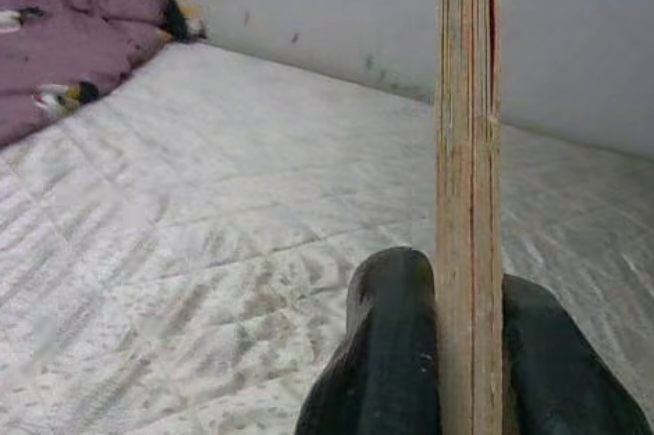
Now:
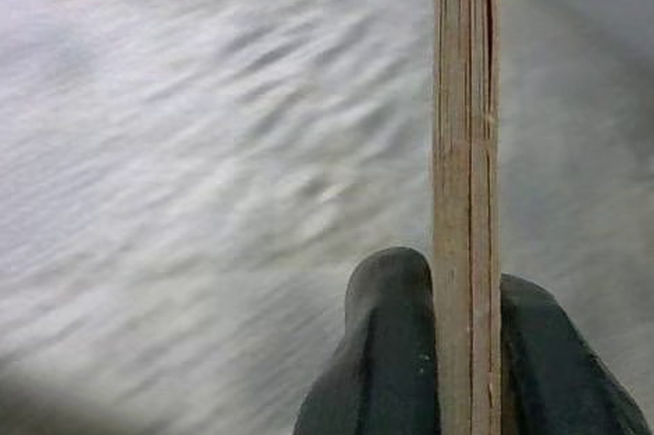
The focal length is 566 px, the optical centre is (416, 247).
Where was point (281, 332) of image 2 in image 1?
out of view
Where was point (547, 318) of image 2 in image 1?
on the gripper
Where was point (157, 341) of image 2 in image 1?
out of view
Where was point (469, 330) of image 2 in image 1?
moved
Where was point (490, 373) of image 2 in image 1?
moved
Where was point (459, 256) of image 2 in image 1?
moved
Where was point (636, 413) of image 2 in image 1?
on the gripper
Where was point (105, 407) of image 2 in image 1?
out of view
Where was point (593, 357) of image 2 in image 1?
on the gripper
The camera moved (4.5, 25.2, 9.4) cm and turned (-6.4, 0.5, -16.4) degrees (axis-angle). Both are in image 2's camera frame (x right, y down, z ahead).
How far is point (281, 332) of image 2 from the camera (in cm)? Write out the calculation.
Match in image 1: out of view, so can't triangulate
Estimated depth ≈ 29.7 cm
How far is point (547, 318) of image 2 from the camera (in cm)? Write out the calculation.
Match in image 1: it moves with the camera, so can't triangulate
Estimated depth ≈ 7.1 cm
